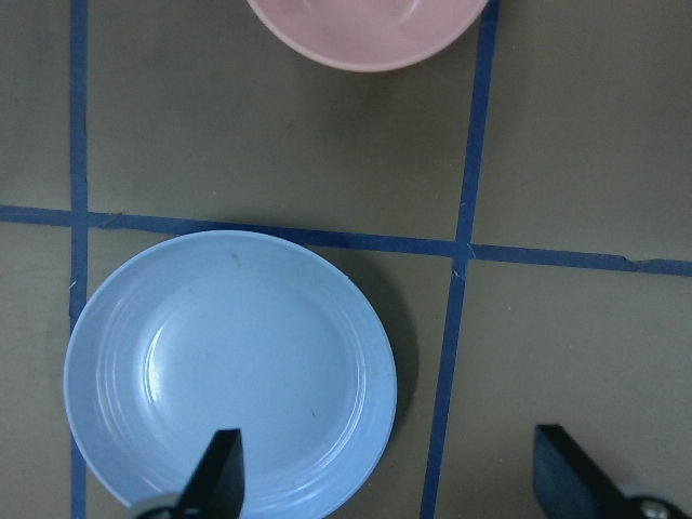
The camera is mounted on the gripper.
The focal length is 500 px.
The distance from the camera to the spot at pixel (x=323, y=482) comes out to 33 centimeters.
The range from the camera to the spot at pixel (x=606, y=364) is 33 centimeters.
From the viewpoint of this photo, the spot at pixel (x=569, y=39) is 30 centimeters away.
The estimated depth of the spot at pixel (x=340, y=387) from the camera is 33 centimeters.
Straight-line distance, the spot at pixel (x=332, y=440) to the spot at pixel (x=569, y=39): 29 centimeters.
